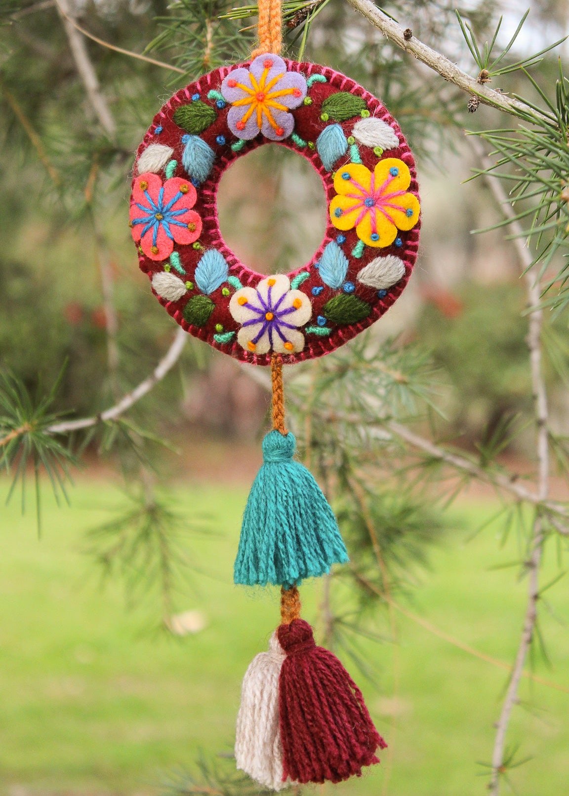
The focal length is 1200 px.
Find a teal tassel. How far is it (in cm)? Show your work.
Pixel: (286, 523)
Endpoints: (284, 435), (287, 586)
Apparent span = sqrt((287 - 284)**2 + (586 - 435)**2) = 151 px
Real span ~ 6.6 cm
Depth = focal length * real span / apparent span = 1200 * 6.6 / 151 = 52.5 cm
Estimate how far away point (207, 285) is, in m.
0.531
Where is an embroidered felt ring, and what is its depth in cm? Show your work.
Pixel: (350, 192)
Endpoints: (252, 61), (300, 360)
Apparent span = sqrt((300 - 252)**2 + (360 - 61)**2) = 303 px
Real span ~ 13.2 cm
Depth = focal length * real span / apparent span = 1200 * 13.2 / 303 = 52.3 cm
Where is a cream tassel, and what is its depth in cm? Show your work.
Pixel: (262, 720)
Endpoints: (260, 784), (273, 633)
Apparent span = sqrt((273 - 260)**2 + (784 - 633)**2) = 152 px
Real span ~ 6.6 cm
Depth = focal length * real span / apparent span = 1200 * 6.6 / 152 = 52.1 cm
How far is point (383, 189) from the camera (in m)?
0.510
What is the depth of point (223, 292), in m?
0.530
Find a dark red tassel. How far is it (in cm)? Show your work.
Pixel: (320, 713)
Endpoints: (293, 619), (341, 780)
Apparent span = sqrt((341 - 293)**2 + (780 - 619)**2) = 168 px
Real span ~ 7.2 cm
Depth = focal length * real span / apparent span = 1200 * 7.2 / 168 = 51.4 cm
